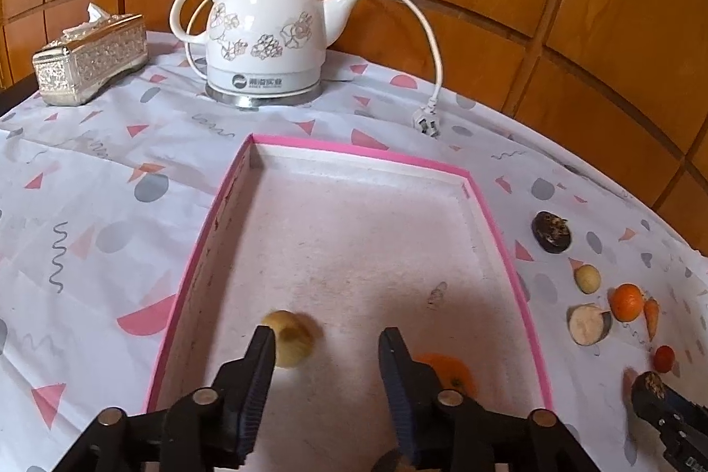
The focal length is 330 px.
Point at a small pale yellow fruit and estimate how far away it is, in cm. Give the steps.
Location: (294, 342)
Endpoints: (279, 310), (298, 363)
Span in the image = sqrt((298 - 279)**2 + (363 - 310)**2) = 56 px
Physical span ~ 2.6 cm
Distance = focal length * physical span / span in the image = 330 * 2.6 / 56 = 15.3 cm
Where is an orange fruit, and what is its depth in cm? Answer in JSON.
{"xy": [453, 375], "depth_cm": 12.6}
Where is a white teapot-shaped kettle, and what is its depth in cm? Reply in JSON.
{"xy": [270, 29], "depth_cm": 27.3}
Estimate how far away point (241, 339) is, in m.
0.16
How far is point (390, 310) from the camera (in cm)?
18.3
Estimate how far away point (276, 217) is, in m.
0.22
